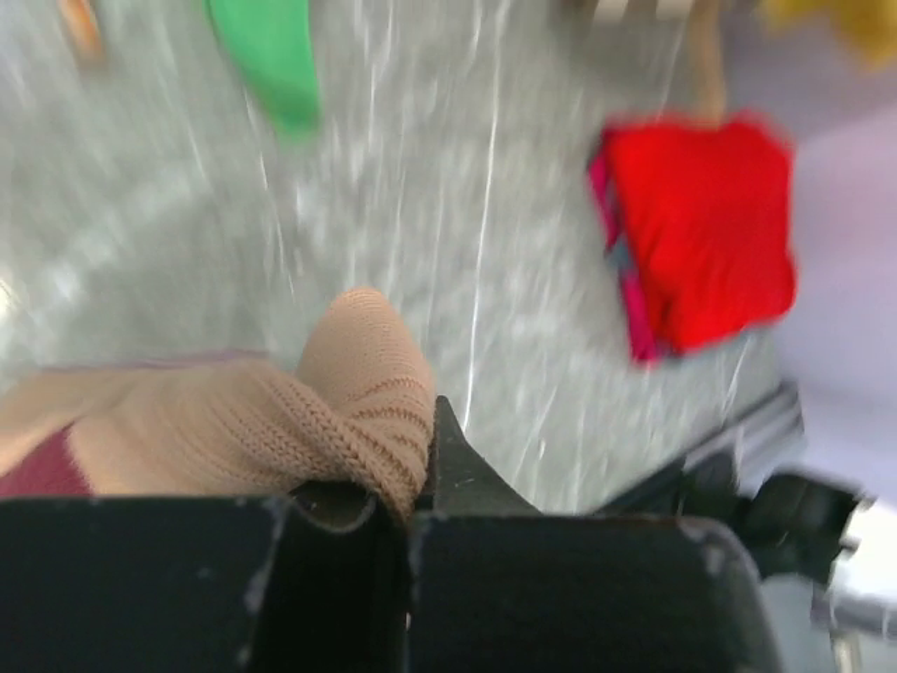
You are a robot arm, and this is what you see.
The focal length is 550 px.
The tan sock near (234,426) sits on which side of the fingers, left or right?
left
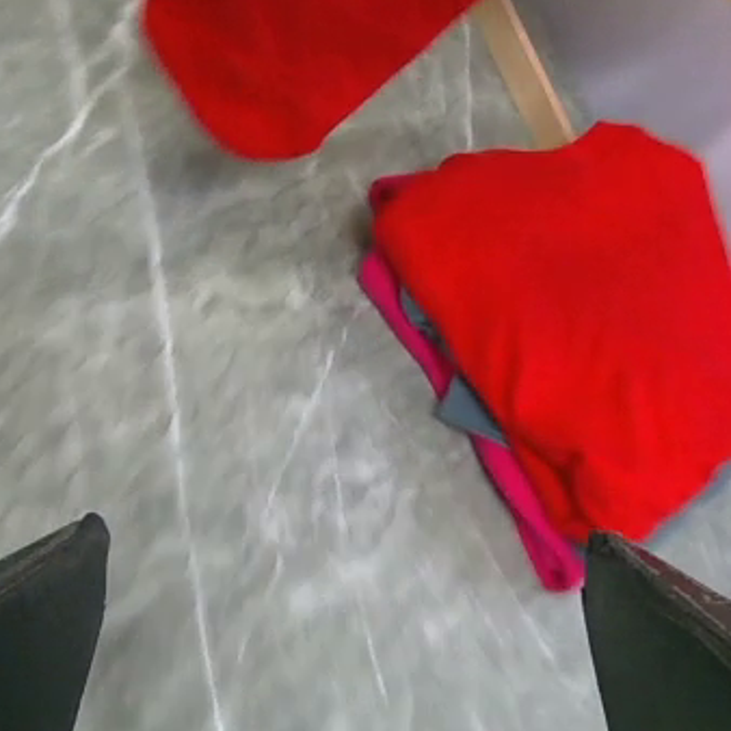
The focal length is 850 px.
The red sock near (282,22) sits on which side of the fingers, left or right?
left
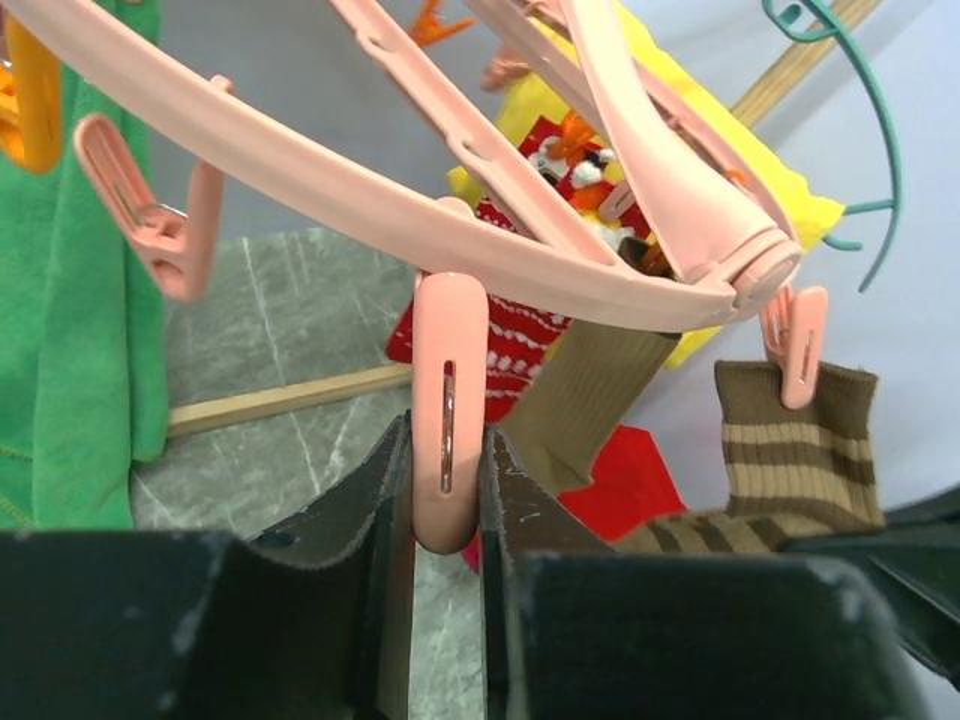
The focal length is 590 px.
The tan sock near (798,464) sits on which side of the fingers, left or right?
right
